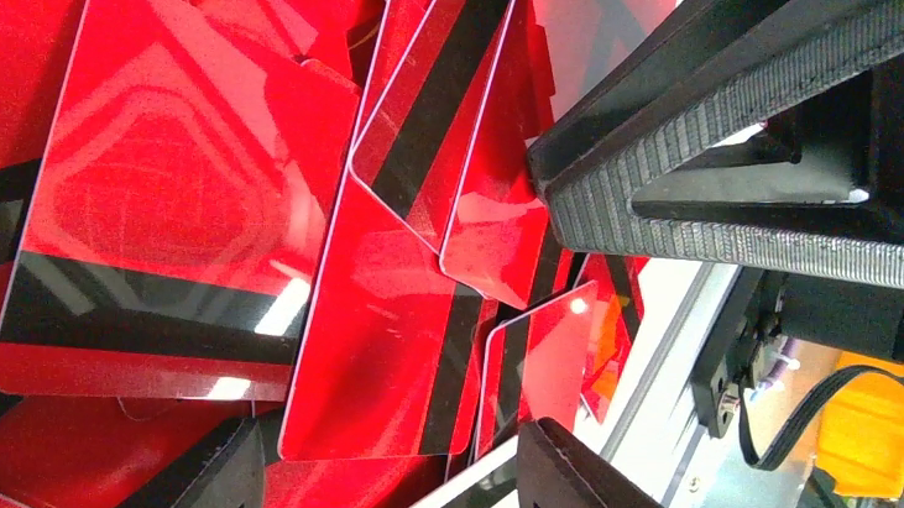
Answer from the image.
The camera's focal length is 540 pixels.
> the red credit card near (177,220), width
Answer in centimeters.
4.2
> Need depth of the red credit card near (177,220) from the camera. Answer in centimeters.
7.5
